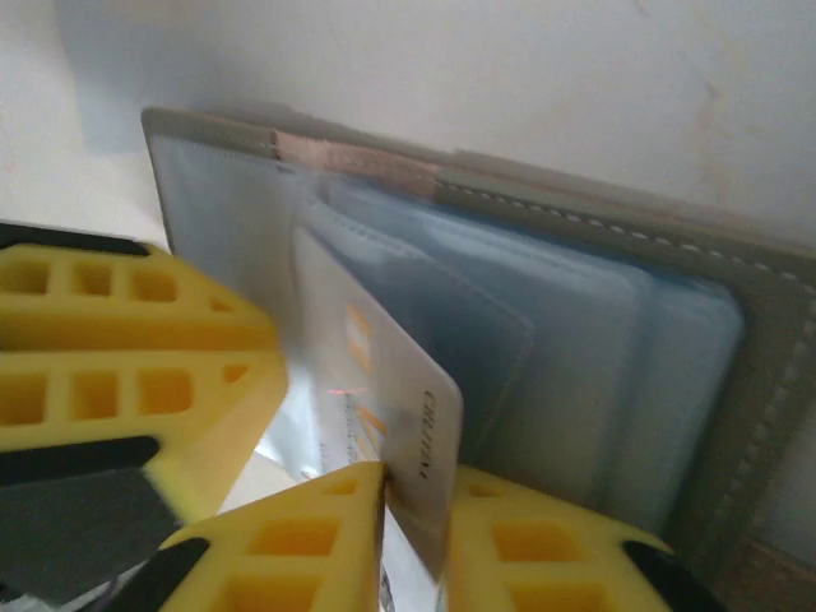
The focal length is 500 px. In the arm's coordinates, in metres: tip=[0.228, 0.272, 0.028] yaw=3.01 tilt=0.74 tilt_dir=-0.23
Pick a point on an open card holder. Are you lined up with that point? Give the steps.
Open card holder: pixel (752, 384)
Where the gripper would land, going straight down: (412, 485)
Gap right in the picture ≈ 0.045 m
Gap up in the picture ≈ 0.033 m
Picture right, in the arm's axes = (cos(yaw), sin(yaw)) = (cos(3.01), sin(3.01)) = (-0.991, 0.131)
Picture up, in the arm's axes = (-sin(yaw), cos(yaw)) = (-0.131, -0.991)
Move = gap right * picture right + gap up * picture up = 0.045 * (-0.991, 0.131) + 0.033 * (-0.131, -0.991) = (-0.049, -0.027) m
Target = tip + move = (0.228, 0.272) + (-0.049, -0.027) = (0.179, 0.245) m
Distance to move = sqrt((-0.049)^2 + (-0.027)^2) = 0.056 m
Lined up (within 0.02 m)? 0.056 >= 0.02, so no
